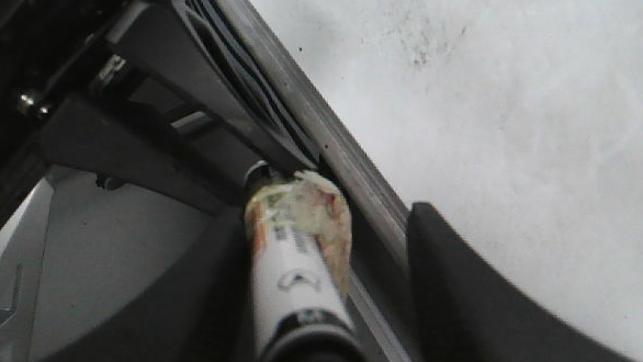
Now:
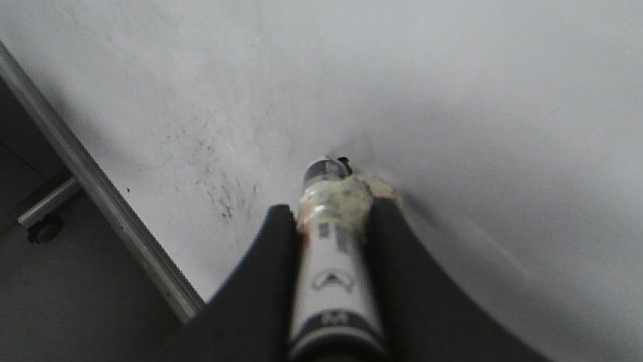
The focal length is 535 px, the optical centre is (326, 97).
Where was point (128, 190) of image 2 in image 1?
[301, 49]
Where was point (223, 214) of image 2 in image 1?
[415, 61]
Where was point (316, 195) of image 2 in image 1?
moved
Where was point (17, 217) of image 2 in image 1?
hidden
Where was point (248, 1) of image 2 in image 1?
out of view
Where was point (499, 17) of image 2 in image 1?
out of view
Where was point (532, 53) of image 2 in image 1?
out of view
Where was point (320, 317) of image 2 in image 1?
on the gripper
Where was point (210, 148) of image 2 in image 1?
out of view
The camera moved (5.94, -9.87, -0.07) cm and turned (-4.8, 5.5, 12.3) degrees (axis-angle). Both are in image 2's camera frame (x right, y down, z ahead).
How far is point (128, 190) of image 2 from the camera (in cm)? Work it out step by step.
Match in image 1: (301, 49)
Lens distortion: small
With the camera's turn undone = (301, 49) rotated by (4.8, -5.5, -12.3) degrees = (234, 15)
Parallax in y = 15 - 190 = -175 px
Pixels from centre = 15 - 97 = -82 px
Depth = (focal length * move down - pixels from centre * move ahead) / parallax = (535 * (-9.87) - (-82) * (-0.07)) / (-175) = (-5280.45 - 5.74) / (-175) = -5286.19 / (-175) = 30.2 cm
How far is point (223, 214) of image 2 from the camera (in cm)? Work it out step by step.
Match in image 1: (415, 61)
Lens distortion: small
With the camera's turn undone = (415, 61) rotated by (4.8, -5.5, -12.3) degrees = (349, 4)
Parallax in y = 4 - 214 = -210 px
Pixels from centre = 4 - 97 = -93 px
Depth = (focal length * move down - pixels from centre * move ahead) / parallax = (535 * (-9.87) - (-93) * (-0.07)) / (-210) = (-5280.45 - 6.51) / (-210) = -5286.96 / (-210) = 25.2 cm
